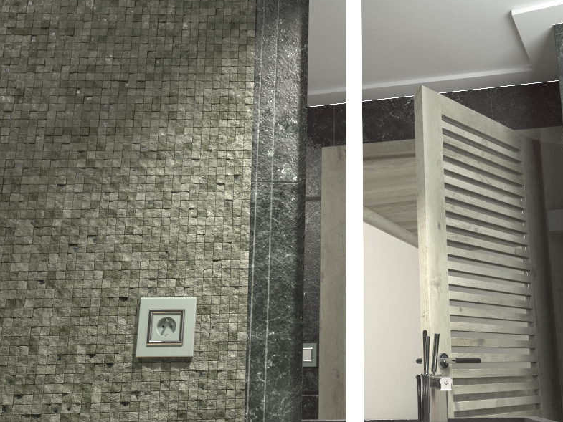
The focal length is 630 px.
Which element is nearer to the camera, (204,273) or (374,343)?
(374,343)

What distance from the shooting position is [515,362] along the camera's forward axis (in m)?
1.33

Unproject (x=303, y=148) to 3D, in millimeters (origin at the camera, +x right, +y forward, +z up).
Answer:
(56, 1535, 152)

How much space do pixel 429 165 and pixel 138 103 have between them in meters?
0.73

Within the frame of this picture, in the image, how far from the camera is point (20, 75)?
164cm

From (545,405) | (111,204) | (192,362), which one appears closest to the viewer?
(545,405)

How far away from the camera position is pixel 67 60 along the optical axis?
5.37 ft

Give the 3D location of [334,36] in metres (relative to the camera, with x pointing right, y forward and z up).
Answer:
(0.13, 1.55, 0.43)

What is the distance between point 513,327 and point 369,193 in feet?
1.46

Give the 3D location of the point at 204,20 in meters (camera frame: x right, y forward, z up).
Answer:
(-0.19, 1.64, 0.49)

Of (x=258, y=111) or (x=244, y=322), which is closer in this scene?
(x=244, y=322)

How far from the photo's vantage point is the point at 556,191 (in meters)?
1.41

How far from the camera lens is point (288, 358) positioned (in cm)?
142

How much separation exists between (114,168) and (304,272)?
524mm

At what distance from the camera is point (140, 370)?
1.44m

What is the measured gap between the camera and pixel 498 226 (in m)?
1.40

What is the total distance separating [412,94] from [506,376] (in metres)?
0.69

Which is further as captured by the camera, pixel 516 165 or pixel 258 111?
pixel 258 111

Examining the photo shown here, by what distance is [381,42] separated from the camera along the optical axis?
1537 millimetres

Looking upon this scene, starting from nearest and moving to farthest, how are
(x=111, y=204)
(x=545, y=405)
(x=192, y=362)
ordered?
(x=545, y=405)
(x=192, y=362)
(x=111, y=204)

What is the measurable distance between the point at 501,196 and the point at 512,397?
1.49 ft

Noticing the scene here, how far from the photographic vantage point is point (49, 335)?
1.47 m

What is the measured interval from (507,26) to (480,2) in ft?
0.31
